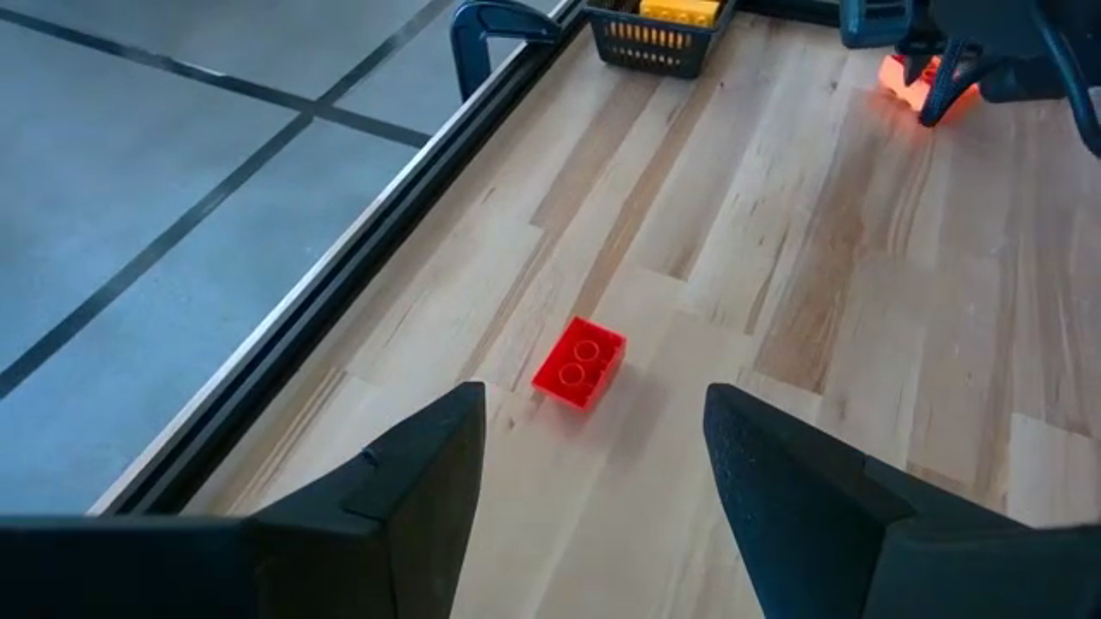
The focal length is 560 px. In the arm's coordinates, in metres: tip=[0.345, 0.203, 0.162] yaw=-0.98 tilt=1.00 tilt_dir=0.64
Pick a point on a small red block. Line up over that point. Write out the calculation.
Small red block: at (578, 363)
Where the gripper would land: (610, 593)
Offset right in the image ≈ -0.010 m
Offset up in the image ≈ 0.105 m
Image right, in the arm's axes = (cos(yaw), sin(yaw)) = (cos(-0.98), sin(-0.98)) = (0.557, -0.830)
Image up, in the arm's axes = (-sin(yaw), cos(yaw)) = (0.830, 0.557)
Move = offset right × image right + offset up × image up = -0.010 × (0.557, -0.830) + 0.105 × (0.830, 0.557) = (0.082, 0.067) m
Target = tip + move = (0.345, 0.203) + (0.082, 0.067) = (0.427, 0.270) m
Distance to move = √(0.082² + 0.067²) = 0.106 m
Lined up to begin with (within 0.02 m)? 0.106 ≥ 0.02, so no
